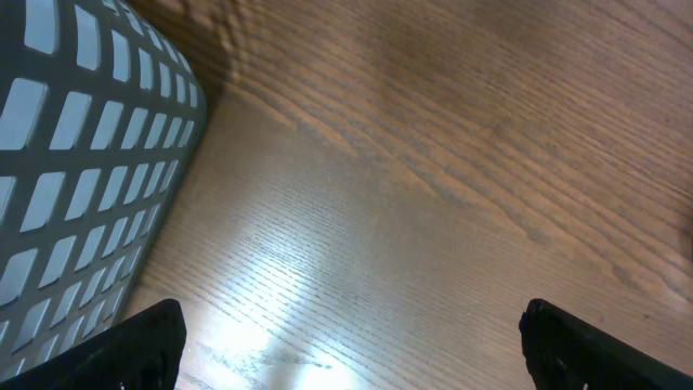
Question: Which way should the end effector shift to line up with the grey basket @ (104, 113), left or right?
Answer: Confirmed: left.

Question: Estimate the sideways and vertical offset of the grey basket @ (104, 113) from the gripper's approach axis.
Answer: It's 10.9 cm left and 3.7 cm up in the gripper's frame.

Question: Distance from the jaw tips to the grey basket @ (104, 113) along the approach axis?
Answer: 8.5 cm.

